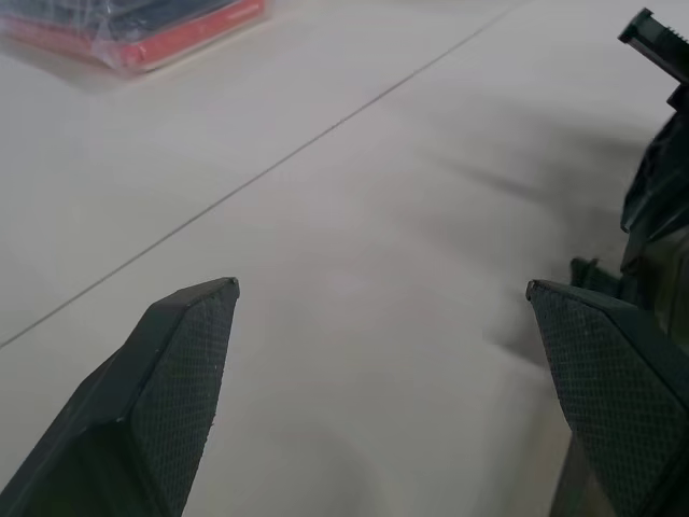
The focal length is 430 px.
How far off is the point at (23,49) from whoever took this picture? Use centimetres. Roughly 42.9 centimetres.
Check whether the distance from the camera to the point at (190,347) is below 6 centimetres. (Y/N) N.
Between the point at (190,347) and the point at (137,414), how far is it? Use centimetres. Roughly 1.8 centimetres.
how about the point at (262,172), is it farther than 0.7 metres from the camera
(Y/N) N.
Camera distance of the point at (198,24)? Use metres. Roughly 0.379 metres.
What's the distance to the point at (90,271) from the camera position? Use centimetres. Roughly 21.4 centimetres.
